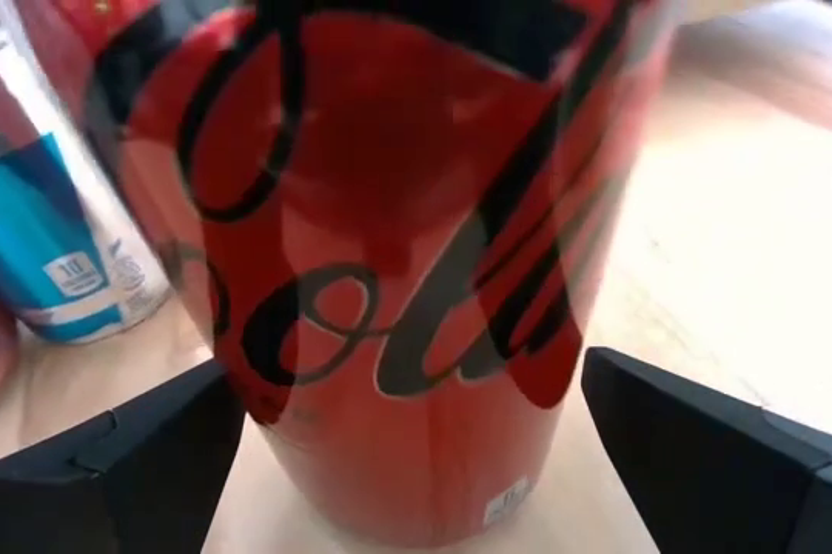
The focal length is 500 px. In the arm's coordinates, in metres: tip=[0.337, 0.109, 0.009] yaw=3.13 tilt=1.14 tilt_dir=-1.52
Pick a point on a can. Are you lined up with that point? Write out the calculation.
Can: at (395, 263)
Spot straight below the gripper: (430, 420)
Gap right in the picture ≈ -0.001 m
Gap up in the picture ≈ -0.024 m, after correcting for the viewing angle (in raw pixels, the point is above the landing spot)
Picture right, in the arm's axes = (cos(yaw), sin(yaw)) = (cos(3.13), sin(3.13)) = (-1.000, 0.012)
Picture up, in the arm's axes = (-sin(yaw), cos(yaw)) = (-0.012, -1.000)
Move = gap right × picture right + gap up × picture up = -0.001 × (-1.000, 0.012) + (-0.024) × (-0.012, -1.000) = (0.001, 0.024) m
New position = tip + move = (0.337, 0.109) + (0.001, 0.024) = (0.338, 0.133) m
Distance to move = √(0.001² + 0.024²) = 0.024 m
Lined up (within 0.02 m)? 0.024 ≥ 0.02, so no
